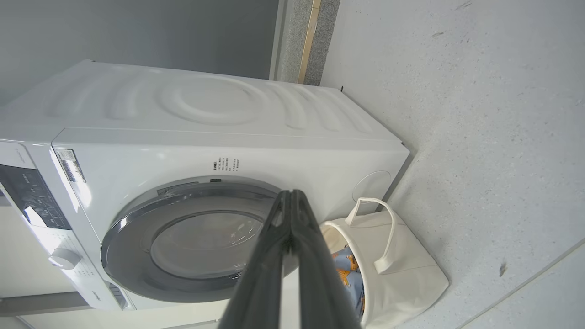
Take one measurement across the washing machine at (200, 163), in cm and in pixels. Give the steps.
Physical span ≈ 67.1 cm
Opposite edges: (184, 302), (211, 74)
Span in the image = √((211 - 184)² + (302 - 74)²) = 230 px
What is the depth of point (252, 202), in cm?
48.2
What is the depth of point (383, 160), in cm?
52.8
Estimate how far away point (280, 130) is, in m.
0.510
